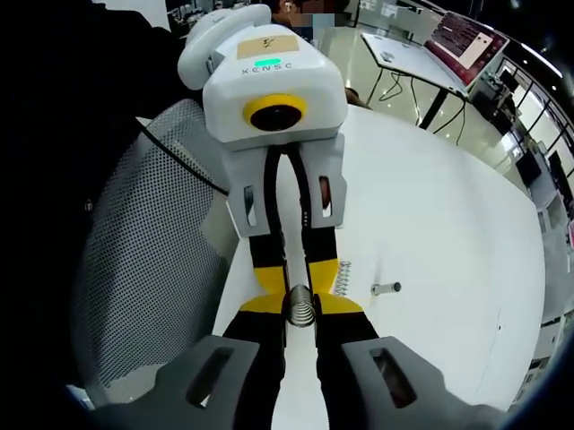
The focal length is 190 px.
Question: From where this photo was taken, how far away is the spot at 454,175 in meters?
Answer: 0.321 m

Question: Tell me how far into the scene the spot at 280,150 sits, measured from the camera. (in meters)
Answer: 0.124 m

Question: Is the spot at 238,296 farther from the camera than the spot at 421,165?
Answer: no

Question: How far is the spot at 253,155 from where the picture was taken in meters?
Answer: 0.116 m

Question: How far off is the spot at 414,158 from whoever took this picture in meters?
Answer: 0.333 m

